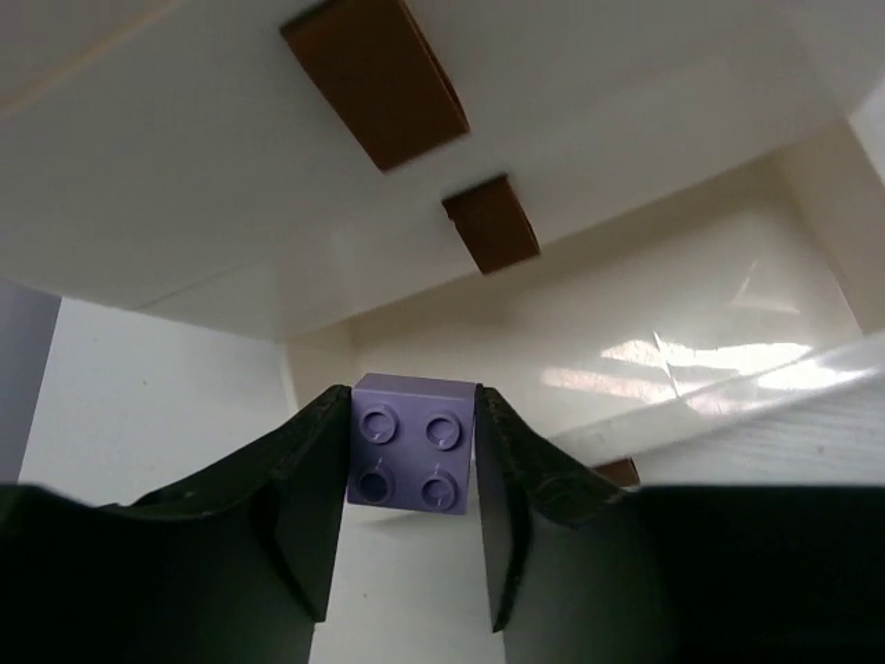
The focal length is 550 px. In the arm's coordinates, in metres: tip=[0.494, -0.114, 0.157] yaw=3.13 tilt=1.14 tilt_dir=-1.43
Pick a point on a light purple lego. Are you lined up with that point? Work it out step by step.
Light purple lego: at (410, 422)
Going straight down, the gripper lands at: (412, 398)
Gap right in the image ~ 0.003 m
Gap up in the image ~ -0.008 m
Image right, in the arm's axes = (cos(yaw), sin(yaw)) = (cos(3.13), sin(3.13)) = (-1.000, 0.012)
Image up, in the arm's axes = (-sin(yaw), cos(yaw)) = (-0.012, -1.000)
Move = gap right * image right + gap up * image up = 0.003 * (-1.000, 0.012) + (-0.008) * (-0.012, -1.000) = (-0.003, 0.008) m
Target = tip + move = (0.494, -0.114) + (-0.003, 0.008) = (0.491, -0.106) m
Length of the move = sqrt((-0.003)**2 + 0.008**2) = 0.009 m
Lined up (within 0.02 m)? 0.009 < 0.02, so yes
